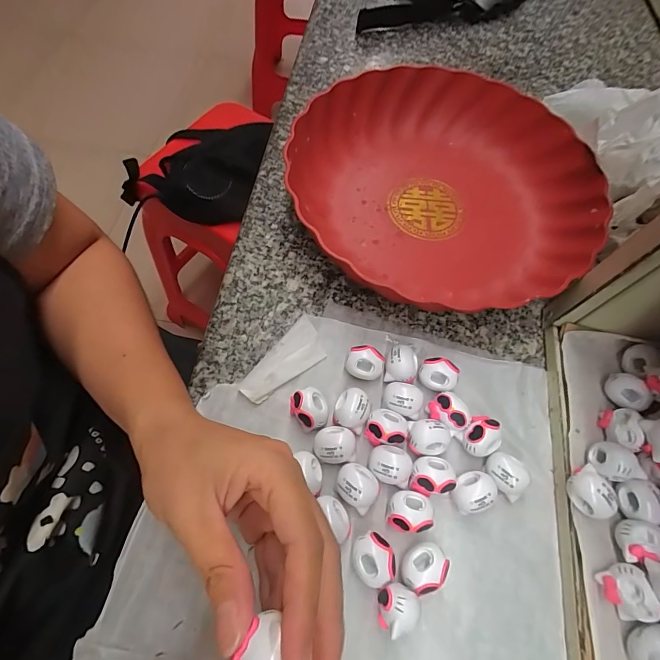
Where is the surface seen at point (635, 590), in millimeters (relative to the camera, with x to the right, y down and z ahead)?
(152, 129, 189)

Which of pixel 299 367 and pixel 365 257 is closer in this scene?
pixel 299 367

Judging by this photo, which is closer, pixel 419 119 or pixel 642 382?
pixel 642 382

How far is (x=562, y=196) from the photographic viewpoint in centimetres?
31.9

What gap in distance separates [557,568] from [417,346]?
0.497 feet

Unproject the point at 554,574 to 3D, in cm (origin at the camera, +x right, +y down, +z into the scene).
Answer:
(12.8, 13.9, 21.6)

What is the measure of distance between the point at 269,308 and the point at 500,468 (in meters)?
0.184

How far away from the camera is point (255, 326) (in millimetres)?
275

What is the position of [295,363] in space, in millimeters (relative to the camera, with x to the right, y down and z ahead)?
(-23, 23, 256)

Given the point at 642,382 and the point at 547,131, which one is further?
the point at 547,131

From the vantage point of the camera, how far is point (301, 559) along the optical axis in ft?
0.451

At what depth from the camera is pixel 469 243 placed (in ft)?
1.064

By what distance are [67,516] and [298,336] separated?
0.179m

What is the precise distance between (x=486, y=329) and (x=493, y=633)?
0.609 feet

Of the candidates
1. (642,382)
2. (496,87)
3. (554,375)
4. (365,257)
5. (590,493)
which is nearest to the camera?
(590,493)

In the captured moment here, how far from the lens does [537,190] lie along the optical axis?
33.8 cm

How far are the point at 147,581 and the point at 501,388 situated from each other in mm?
243

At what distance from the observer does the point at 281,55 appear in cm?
171.1

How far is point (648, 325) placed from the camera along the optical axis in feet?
0.802

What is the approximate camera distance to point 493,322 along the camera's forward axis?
0.949 feet

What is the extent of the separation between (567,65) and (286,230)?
41.0 cm

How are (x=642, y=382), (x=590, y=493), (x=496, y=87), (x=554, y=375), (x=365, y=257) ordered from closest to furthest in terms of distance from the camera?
(x=590, y=493)
(x=642, y=382)
(x=554, y=375)
(x=365, y=257)
(x=496, y=87)

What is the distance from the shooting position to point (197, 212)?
2.100 ft
